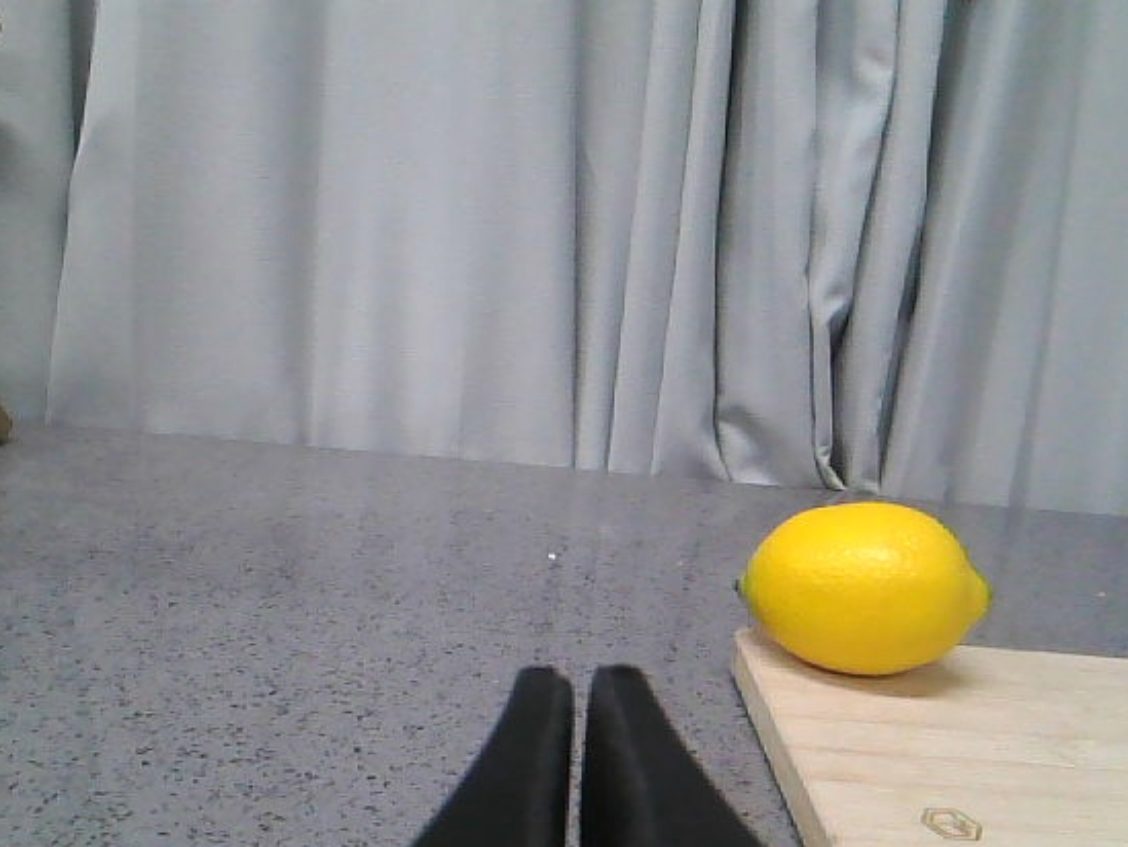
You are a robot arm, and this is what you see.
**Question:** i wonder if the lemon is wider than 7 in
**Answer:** Nope.

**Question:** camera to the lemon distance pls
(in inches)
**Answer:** 14.6 in.

